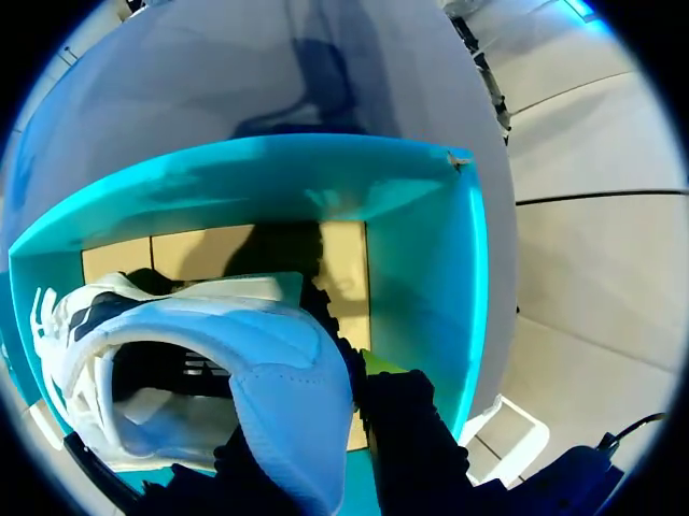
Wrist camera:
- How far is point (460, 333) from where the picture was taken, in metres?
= 0.083
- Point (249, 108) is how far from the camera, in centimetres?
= 17.9
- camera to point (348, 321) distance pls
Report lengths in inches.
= 8.2
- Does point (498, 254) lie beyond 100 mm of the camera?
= Yes
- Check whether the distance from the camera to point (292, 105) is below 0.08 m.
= No
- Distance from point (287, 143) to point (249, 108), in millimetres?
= 188
